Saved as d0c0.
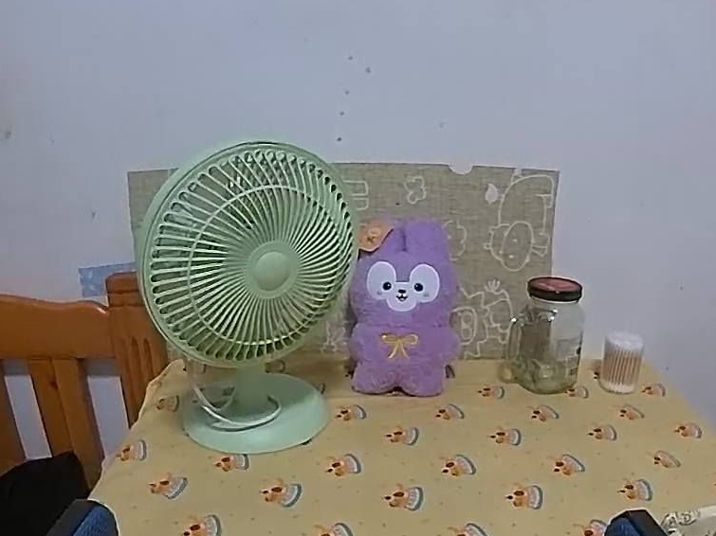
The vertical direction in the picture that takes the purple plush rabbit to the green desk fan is up.
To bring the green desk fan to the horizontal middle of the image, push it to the right.
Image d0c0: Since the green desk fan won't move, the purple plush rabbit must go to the left in the image to meet it.
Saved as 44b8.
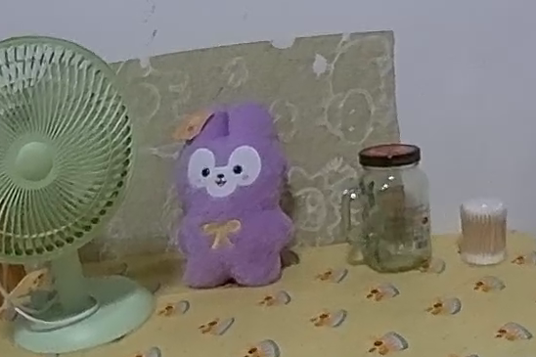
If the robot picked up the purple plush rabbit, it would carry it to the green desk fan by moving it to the left in the frame.
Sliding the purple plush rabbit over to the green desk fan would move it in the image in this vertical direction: up.
